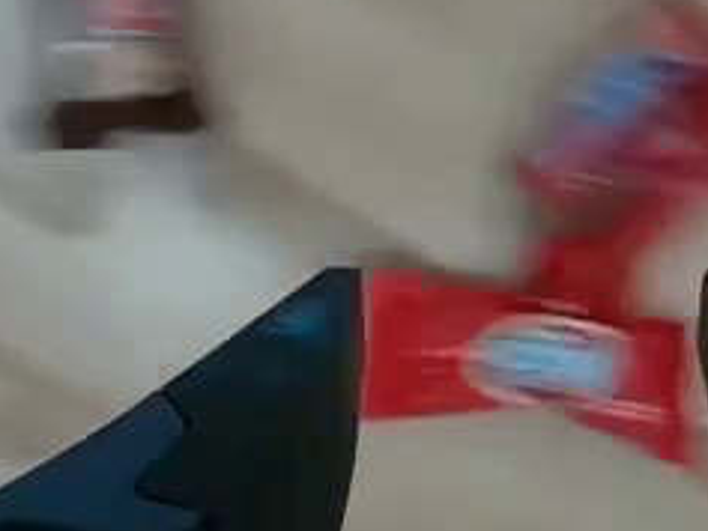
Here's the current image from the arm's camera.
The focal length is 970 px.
Query: Tell me how far into the scene the surface at x=383, y=156 sits, measured from the camera.
Result: 24.0 cm.
Query: For this image, determine the depth of the red candies at pixel x=530, y=356.
Result: 23.4 cm.
Query: Quick sanity check: the surface at x=548, y=320 more than 60 cm out from the camera? Return a boolean.
Result: False
